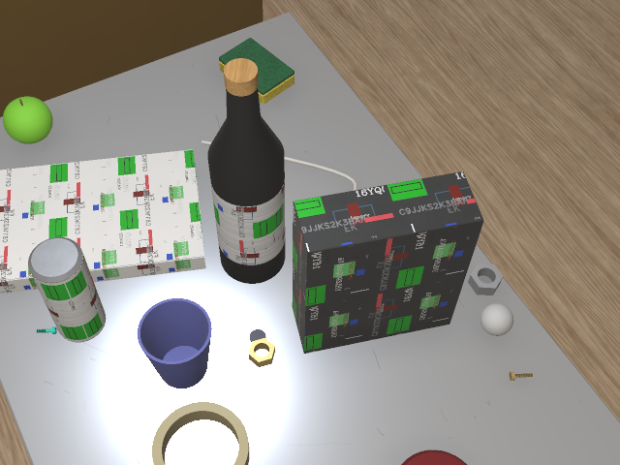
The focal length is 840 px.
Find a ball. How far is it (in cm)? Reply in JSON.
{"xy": [497, 319], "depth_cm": 91.0}
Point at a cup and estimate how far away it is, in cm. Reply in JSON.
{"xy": [176, 341], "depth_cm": 91.0}
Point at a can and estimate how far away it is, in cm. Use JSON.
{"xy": [67, 289], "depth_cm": 82.9}
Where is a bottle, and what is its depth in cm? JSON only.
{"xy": [247, 182], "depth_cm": 81.4}
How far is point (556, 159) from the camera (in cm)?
192.6
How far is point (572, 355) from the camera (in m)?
1.646
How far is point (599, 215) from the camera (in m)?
1.838
